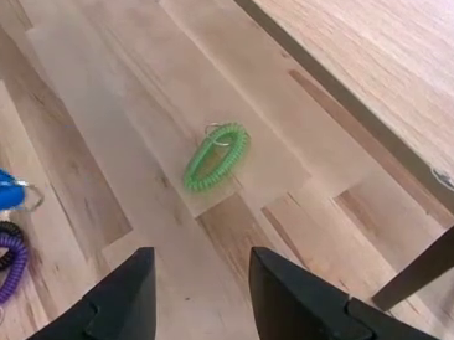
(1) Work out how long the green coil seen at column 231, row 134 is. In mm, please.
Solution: Roughly 66 millimeters
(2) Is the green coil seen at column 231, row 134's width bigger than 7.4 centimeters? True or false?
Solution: False
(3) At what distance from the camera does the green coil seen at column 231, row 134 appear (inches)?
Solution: Roughly 12.9 inches
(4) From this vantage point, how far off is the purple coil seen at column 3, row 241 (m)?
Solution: Roughly 0.312 meters
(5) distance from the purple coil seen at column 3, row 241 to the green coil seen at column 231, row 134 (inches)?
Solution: Roughly 7.8 inches
